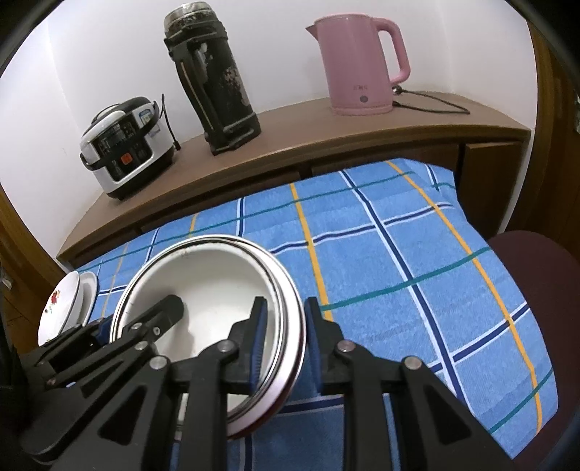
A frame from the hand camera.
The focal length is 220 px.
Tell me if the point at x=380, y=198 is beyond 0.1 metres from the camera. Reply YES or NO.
YES
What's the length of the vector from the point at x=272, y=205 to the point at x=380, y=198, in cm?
About 14.2 centimetres apart.
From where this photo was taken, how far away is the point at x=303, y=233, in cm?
About 24.7 centimetres from the camera.
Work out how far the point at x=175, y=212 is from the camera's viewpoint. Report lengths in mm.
I'd say 368 millimetres.
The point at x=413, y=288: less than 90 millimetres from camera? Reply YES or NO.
NO
